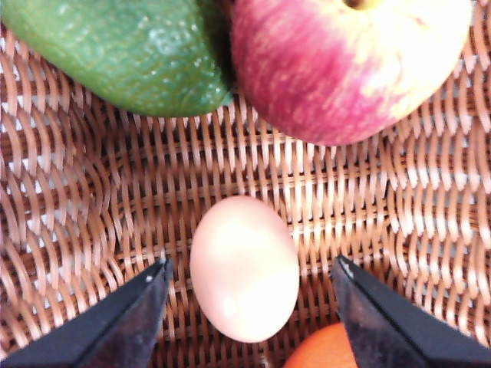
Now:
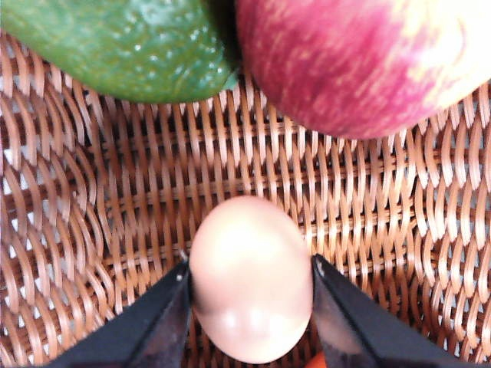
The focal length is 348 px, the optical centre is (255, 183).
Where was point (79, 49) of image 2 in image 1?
[107, 74]
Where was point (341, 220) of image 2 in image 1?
[324, 219]
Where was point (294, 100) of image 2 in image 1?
[278, 112]
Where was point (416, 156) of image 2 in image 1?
[387, 163]
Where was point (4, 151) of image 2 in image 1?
[36, 157]
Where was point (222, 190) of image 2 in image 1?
[219, 193]
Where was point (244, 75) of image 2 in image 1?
[238, 94]
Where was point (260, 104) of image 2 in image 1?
[252, 118]
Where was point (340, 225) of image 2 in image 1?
[323, 223]
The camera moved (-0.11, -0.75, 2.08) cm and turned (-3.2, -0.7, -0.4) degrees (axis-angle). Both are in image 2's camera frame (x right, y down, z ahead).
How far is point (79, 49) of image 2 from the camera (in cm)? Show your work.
Match in image 1: (107, 74)
Lens distortion: small
With the camera's turn undone = (107, 74) rotated by (3.2, 0.7, 0.4) degrees = (110, 52)
Disparity in x = 110 - 79 = 31 px
Pixels from centre = 110 - 255 = -145 px
Depth = (focal length * move right - pixels from centre * move ahead) / disparity = (348 * (-0.11) - (-145) * 2.08) / 31 = (-38.28 - (-301.6)) / 31 = 263.32 / 31 = 8.5 cm
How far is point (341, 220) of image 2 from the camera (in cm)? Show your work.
Match in image 1: (324, 219)
Lens distortion: small
With the camera's turn undone = (324, 219) rotated by (3.2, 0.7, 0.4) degrees = (328, 200)
Disparity in y = 200 - 220 = -20 px
Pixels from centre = 200 - 183 = 17 px
Depth = (focal length * move down - pixels from centre * move ahead) / disparity = (348 * (-0.75) - 17 * 2.08) / (-20) = (-261 - 35.36) / (-20) = -296.36 / (-20) = 14.8 cm
